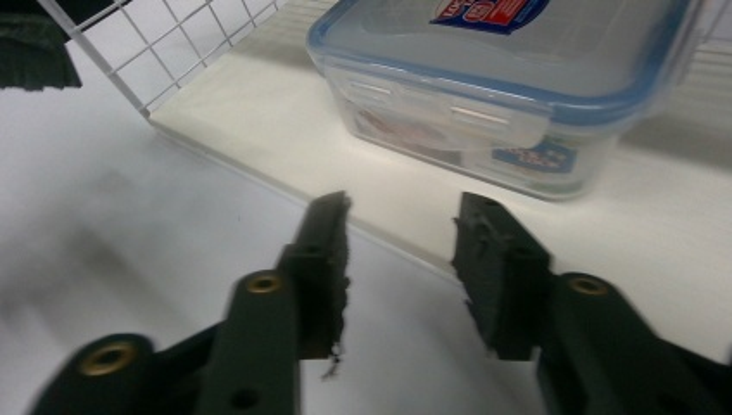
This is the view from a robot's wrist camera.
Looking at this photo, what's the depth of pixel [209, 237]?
18.4cm

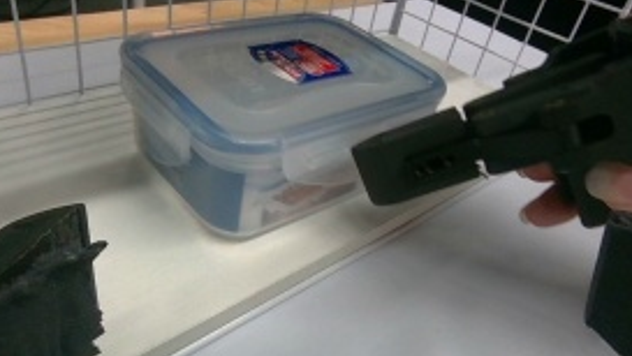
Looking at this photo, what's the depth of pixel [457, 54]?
43.9cm

